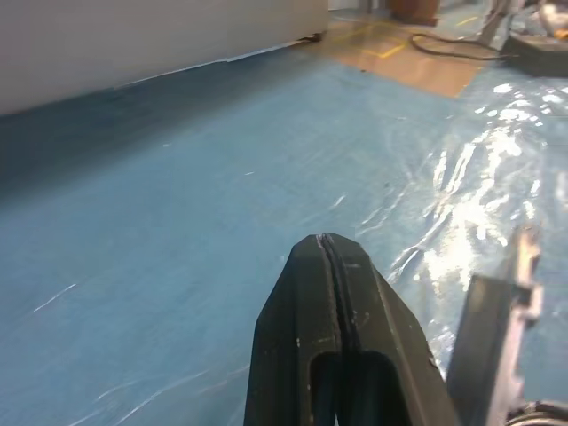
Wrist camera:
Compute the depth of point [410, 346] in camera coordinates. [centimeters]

6.2

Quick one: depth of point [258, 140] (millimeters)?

351

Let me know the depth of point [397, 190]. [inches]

12.2

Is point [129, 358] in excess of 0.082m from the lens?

Yes

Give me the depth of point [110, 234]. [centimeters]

23.6

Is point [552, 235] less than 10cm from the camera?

No

